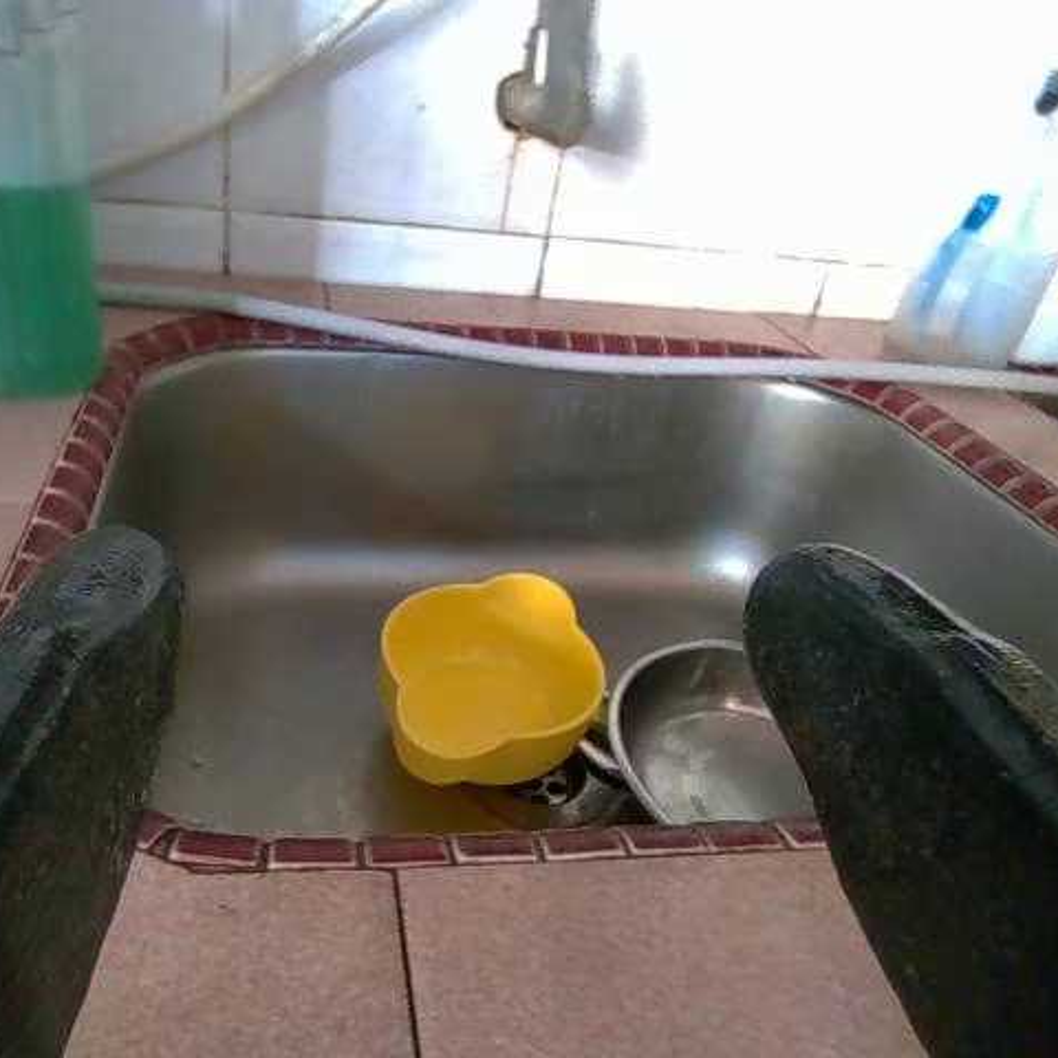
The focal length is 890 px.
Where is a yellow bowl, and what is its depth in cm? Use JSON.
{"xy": [492, 673], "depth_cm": 44.2}
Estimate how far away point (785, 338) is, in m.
0.53
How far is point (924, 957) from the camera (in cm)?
7.3
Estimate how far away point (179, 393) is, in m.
0.41
